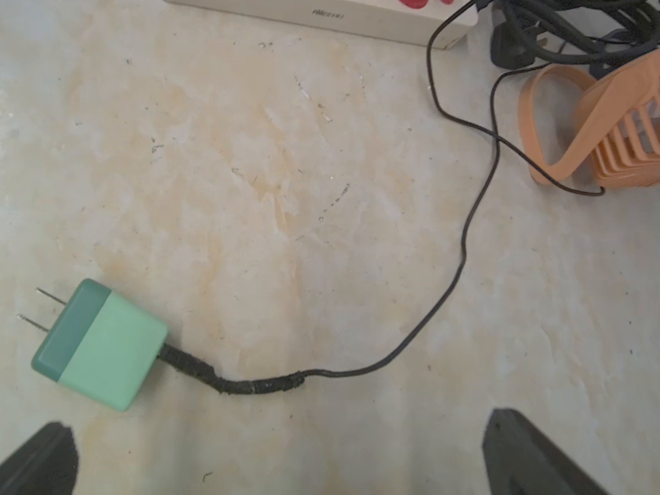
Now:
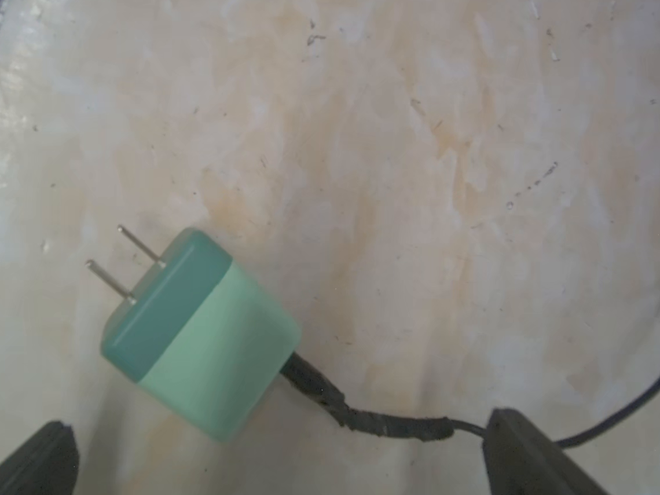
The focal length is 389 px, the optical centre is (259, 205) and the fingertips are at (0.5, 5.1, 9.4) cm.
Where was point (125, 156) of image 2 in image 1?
[38, 247]
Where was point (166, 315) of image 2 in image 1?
[70, 333]
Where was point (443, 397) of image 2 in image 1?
[304, 361]
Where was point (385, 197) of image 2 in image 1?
[227, 234]
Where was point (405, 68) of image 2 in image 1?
[223, 150]
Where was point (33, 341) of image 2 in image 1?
out of view
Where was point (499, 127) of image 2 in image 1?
[299, 171]
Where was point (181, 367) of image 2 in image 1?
[86, 364]
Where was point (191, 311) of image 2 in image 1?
[88, 326]
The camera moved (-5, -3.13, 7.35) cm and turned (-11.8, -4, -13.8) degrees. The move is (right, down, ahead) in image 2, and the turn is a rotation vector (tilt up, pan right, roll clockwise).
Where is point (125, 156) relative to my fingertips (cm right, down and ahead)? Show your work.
In image 1: (38, 247)
Lens distortion: small
Corrected for the turn = (38, 247) rotated by (11.8, 4, 13.8) degrees = (76, 118)
Disparity in x = 76 - 125 = -49 px
Pixels from centre = 76 - 259 = -183 px
Depth = (focal length * move right - pixels from centre * move ahead) / disparity = (389 * (-5) - (-183) * 7.35) / (-49) = (-1945 - (-1345.05)) / (-49) = -599.95 / (-49) = 12.2 cm
Right of the camera = (x - centre x) * depth / focal length = (125 - 259) * 12.2 / 389 = -4.2 cm
Down from the camera = (y - centre y) * depth / focal length = (156 - 205) * 12.2 / 389 = -1.5 cm
From the fingertips = (right, down, depth) - fingertips = (-4.2, -1.5, 12.2) - (0.5, 5.1, 9.4) = (-4.7, -6.6, 2.8) cm
Between the fingers? no
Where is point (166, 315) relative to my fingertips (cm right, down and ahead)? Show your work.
In image 1: (70, 333)
Lens distortion: small
Corrected for the turn = (70, 333) rotated by (11.8, 4, 13.8) degrees = (94, 205)
Disparity in y = 205 - 315 = -110 px
Pixels from centre = 205 - 205 = 0 px
Depth = (focal length * move down - pixels from centre * move ahead) / disparity = (389 * (-3.13) - 0 * 7.35) / (-110) = (-1217.57 - 0) / (-110) = -1217.57 / (-110) = 11.1 cm
Right of the camera ~ -2.6 cm
Down from the camera ~ 2.9 cm
From the fingertips = (right, down, depth) - fingertips = (-2.6, 2.9, 11.1) - (0.5, 5.1, 9.4) = (-3.1, -2.2, 1.7) cm
Between the fingers? no
